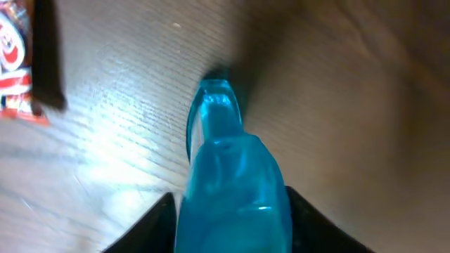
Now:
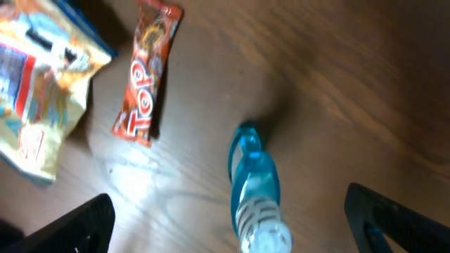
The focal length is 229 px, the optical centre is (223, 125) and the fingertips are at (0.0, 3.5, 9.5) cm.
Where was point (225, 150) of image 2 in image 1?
[182, 117]
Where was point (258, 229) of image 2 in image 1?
out of view
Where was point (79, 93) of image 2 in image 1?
out of view
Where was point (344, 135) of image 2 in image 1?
[366, 83]
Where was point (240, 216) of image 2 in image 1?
out of view
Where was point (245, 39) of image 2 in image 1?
out of view
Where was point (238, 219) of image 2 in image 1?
out of view
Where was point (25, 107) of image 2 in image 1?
out of view
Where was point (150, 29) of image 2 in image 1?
out of view
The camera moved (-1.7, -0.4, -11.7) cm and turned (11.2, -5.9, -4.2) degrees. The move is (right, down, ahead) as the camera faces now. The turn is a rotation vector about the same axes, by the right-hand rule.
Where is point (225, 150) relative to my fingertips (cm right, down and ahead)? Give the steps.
Match in image 1: (182, 117)
Lens distortion: small
With the camera's turn undone = (182, 117) rotated by (-11.2, 5.9, 4.2) degrees = (205, 160)
Disparity in x = 205 - 225 = -20 px
Pixels from centre = 205 - 223 = -18 px
Depth = (focal length × move right - pixels from centre × move ahead) / disparity = (229 × (-1.7) - (-18) × (-11.7)) / (-20) = (-389.3 - 210.6) / (-20) = -599.9 / (-20) = 30.0 cm
Right of the camera = (x - centre x) × depth / focal length = (225 - 223) × 30.0 / 229 = 0.3 cm
Down from the camera = (y - centre y) × depth / focal length = (150 - 125) × 30.0 / 229 = 3.3 cm
From the fingertips = (right, down, depth) - fingertips = (0.3, 3.3, 30.0) - (0.0, 3.5, 9.5) = (0.3, -0.2, 20.5) cm
Is that point where the fingertips would close? no
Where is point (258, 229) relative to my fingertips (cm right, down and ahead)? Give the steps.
Match in image 1: out of view, so can't triangulate
Depth by eye ≈ 13.4 cm
Right of the camera = (x - centre x) × depth / focal length = (258 - 223) × 13.4 / 229 = 2.0 cm
Down from the camera = (y - centre y) × depth / focal length = (229 - 125) × 13.4 / 229 = 6.1 cm
From the fingertips = (right, down, depth) - fingertips = (2.0, 6.1, 13.4) - (0.0, 3.5, 9.5) = (2.0, 2.6, 3.9) cm
Is that point where the fingertips would close? no
